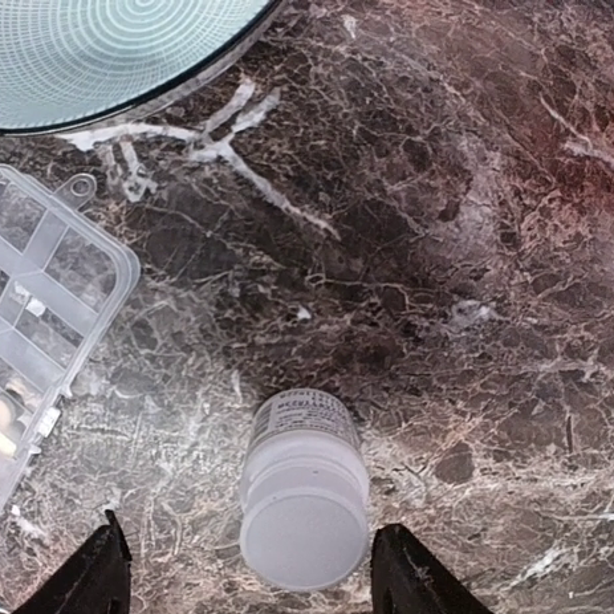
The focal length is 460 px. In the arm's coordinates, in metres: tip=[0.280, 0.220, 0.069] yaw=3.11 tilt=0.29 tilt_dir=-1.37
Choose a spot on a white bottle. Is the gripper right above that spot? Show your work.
White bottle: at (304, 483)
Going straight down, the gripper lands at: (250, 549)
Offset right in the picture ~ 0.011 m
Offset up in the picture ~ 0.017 m
Picture right, in the arm's axes = (cos(yaw), sin(yaw)) = (cos(3.11), sin(3.11)) = (-1.000, 0.032)
Picture up, in the arm's axes = (-sin(yaw), cos(yaw)) = (-0.032, -1.000)
Move = offset right * picture right + offset up * picture up = 0.011 * (-1.000, 0.032) + 0.017 * (-0.032, -1.000) = (-0.012, -0.017) m
New position = tip + move = (0.280, 0.220) + (-0.012, -0.017) = (0.268, 0.203) m
Length of the move = sqrt((-0.012)**2 + (-0.017)**2) = 0.021 m
Lined up (within 0.02 m)? 0.021 >= 0.02, so no
